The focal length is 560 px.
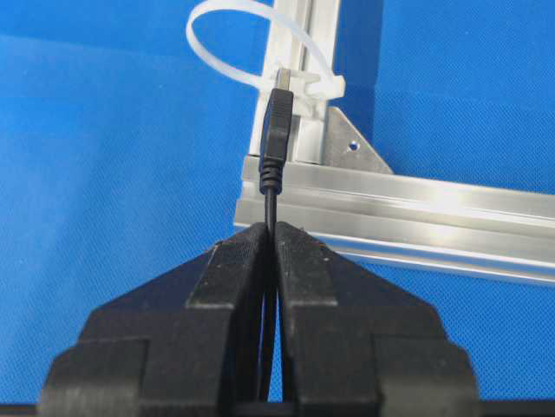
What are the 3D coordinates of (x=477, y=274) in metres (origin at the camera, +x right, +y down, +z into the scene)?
(0.083, 0.023, 0.229)

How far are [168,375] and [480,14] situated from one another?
0.909 feet

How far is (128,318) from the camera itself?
3.09 inches

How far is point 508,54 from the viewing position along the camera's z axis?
0.278m

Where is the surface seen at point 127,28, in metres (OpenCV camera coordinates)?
(-0.074, -0.095, 0.284)

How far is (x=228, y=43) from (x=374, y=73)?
0.241 feet

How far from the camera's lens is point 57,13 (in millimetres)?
287

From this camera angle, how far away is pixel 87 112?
267 mm

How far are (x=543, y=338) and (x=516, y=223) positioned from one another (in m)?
0.049

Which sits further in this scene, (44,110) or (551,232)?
(44,110)

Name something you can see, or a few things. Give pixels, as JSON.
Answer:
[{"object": "wire", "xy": [277, 130]}]

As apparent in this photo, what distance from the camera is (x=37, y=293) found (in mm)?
236

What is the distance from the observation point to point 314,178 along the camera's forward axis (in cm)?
22.4

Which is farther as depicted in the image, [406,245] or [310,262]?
[406,245]

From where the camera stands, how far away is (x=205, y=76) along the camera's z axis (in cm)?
27.4

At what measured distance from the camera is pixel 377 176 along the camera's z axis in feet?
0.739

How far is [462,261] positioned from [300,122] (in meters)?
0.085

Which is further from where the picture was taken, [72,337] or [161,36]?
[161,36]
